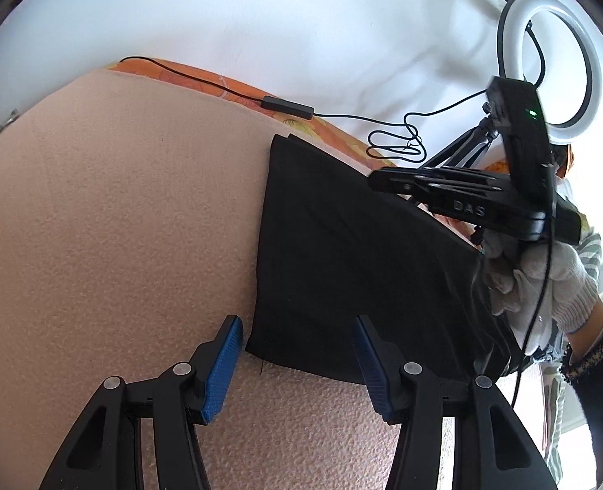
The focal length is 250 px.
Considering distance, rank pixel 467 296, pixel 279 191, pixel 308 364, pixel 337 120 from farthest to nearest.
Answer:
pixel 337 120 > pixel 467 296 > pixel 279 191 > pixel 308 364

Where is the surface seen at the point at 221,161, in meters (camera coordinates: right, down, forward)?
(-0.060, -0.063, 0.176)

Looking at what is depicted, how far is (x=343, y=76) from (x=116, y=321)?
1.179 ft

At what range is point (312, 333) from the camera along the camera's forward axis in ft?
0.432

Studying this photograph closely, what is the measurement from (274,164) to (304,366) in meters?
0.158

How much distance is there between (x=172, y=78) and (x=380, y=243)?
297 millimetres

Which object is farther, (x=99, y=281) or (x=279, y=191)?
(x=279, y=191)

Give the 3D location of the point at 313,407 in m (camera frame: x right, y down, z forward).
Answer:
(0.007, 0.082, 0.108)

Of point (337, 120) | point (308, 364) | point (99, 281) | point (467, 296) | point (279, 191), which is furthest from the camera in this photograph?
point (337, 120)

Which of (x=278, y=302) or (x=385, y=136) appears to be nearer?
(x=278, y=302)

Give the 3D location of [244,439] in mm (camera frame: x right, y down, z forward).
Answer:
(-25, 85, 84)

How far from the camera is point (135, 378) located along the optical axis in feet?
0.249

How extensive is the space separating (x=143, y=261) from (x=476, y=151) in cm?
36.7

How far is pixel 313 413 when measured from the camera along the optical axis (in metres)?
0.106

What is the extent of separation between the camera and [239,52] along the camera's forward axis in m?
0.260

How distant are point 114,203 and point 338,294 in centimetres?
14.7

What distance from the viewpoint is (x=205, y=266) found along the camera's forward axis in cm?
12.4

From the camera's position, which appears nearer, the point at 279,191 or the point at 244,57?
the point at 279,191

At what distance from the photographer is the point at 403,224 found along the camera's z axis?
0.243 metres

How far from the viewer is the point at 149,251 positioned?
0.364 feet

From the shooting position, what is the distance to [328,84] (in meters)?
0.298

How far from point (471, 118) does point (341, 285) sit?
362 millimetres

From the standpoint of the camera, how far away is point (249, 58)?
0.268m
